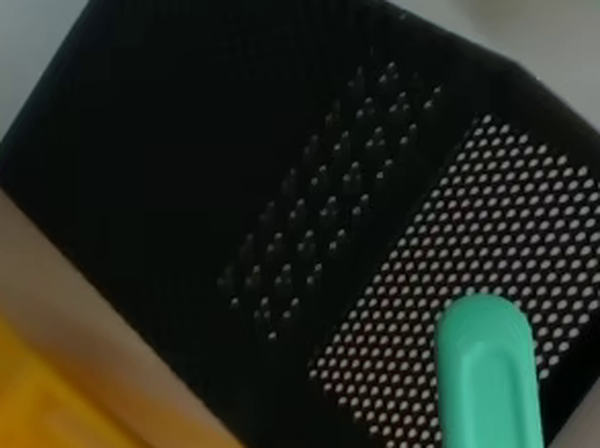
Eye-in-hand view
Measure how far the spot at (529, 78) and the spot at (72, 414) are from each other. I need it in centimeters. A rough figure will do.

They're about 10 centimeters apart.

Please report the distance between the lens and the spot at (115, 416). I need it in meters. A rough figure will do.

0.23 meters, roughly.

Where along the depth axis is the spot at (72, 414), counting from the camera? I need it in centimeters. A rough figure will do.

About 22 centimeters from the camera.

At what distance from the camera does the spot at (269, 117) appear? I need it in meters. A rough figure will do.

0.22 meters, roughly.

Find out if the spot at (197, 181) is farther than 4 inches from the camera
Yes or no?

yes

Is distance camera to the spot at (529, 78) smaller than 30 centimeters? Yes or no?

yes

